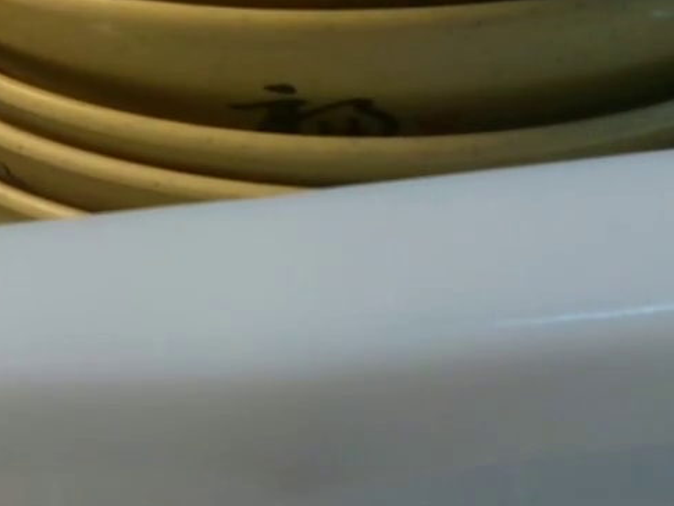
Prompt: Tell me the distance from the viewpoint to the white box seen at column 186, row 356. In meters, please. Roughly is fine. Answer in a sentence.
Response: Looking through the camera, the white box seen at column 186, row 356 is about 0.13 m away.

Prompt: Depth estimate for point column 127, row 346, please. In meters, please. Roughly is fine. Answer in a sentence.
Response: The range from the camera to point column 127, row 346 is 0.13 m.

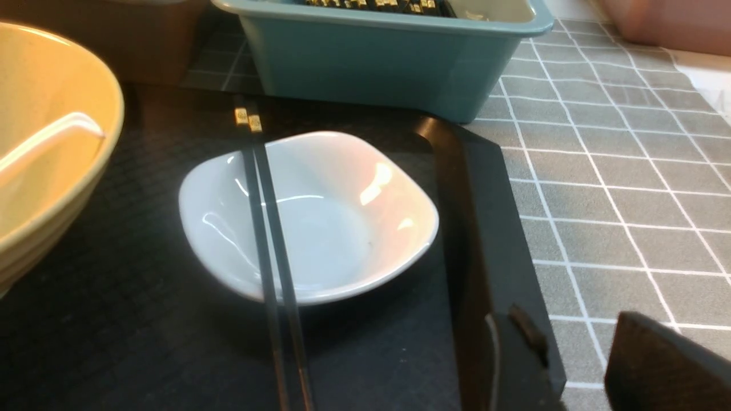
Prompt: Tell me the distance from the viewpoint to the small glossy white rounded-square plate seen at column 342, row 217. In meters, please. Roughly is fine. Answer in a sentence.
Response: Looking through the camera, the small glossy white rounded-square plate seen at column 342, row 217 is about 0.32 m away.

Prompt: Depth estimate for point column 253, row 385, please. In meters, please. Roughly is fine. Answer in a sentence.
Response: The range from the camera to point column 253, row 385 is 0.24 m.

